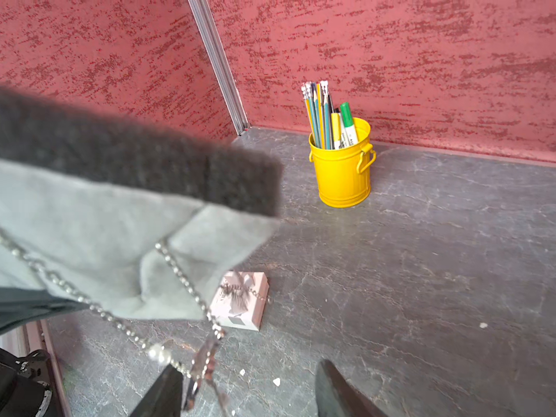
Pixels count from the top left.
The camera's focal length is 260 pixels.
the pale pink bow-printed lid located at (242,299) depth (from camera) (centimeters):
37.7
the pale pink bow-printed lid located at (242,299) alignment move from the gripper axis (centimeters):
left 0.6, down 16.5
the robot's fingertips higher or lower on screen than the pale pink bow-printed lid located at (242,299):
lower
